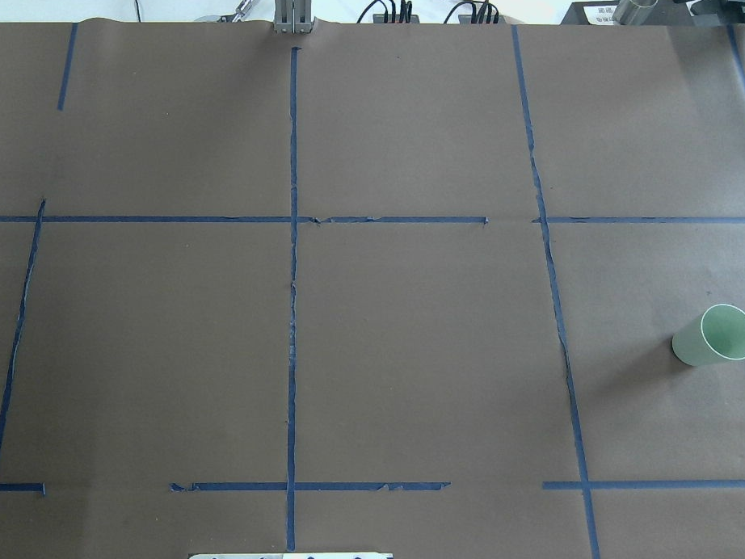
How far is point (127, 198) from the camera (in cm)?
90.8
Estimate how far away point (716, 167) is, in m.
0.936
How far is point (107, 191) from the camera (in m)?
0.914
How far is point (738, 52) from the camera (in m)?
1.026
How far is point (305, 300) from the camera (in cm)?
85.3
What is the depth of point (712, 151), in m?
0.945
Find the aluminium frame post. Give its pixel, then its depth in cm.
(292, 14), 99.0 cm
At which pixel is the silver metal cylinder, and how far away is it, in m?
(629, 10), 1.077 m
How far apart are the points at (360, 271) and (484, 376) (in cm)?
23.8
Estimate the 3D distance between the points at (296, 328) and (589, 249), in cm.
48.2
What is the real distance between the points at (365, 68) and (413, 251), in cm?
36.5
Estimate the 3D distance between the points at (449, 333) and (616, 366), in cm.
24.7
